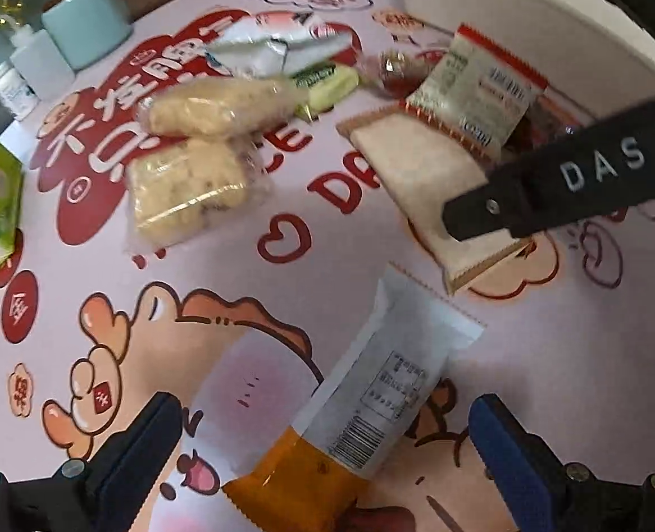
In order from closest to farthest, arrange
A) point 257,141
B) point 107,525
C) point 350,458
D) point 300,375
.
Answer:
point 107,525 < point 350,458 < point 300,375 < point 257,141

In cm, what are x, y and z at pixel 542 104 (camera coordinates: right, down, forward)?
(16.0, -12.5, 20.2)

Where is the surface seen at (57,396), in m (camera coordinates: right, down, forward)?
(-0.169, 0.077, 0.155)

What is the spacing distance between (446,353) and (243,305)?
0.329ft

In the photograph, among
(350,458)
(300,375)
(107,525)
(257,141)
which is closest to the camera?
(107,525)

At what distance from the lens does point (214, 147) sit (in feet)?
0.596

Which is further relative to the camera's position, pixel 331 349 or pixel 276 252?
pixel 276 252

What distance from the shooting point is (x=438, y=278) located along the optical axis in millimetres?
167

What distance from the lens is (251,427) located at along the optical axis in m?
0.143

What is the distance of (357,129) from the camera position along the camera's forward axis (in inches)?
7.97

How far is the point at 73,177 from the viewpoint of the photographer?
23.6 centimetres

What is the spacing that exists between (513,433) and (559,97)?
292 millimetres

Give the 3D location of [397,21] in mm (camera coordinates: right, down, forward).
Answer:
(74, -260, 291)

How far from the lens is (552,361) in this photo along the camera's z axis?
5.63 inches

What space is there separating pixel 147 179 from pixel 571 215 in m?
0.197

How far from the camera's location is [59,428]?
0.479 feet

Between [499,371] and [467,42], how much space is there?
0.197 m

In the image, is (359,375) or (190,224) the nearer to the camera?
(359,375)

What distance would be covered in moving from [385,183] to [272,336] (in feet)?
0.335

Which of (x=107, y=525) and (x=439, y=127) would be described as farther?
(x=439, y=127)

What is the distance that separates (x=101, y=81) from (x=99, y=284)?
0.989ft

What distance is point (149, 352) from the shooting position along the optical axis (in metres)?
0.163

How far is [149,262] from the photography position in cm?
18.7
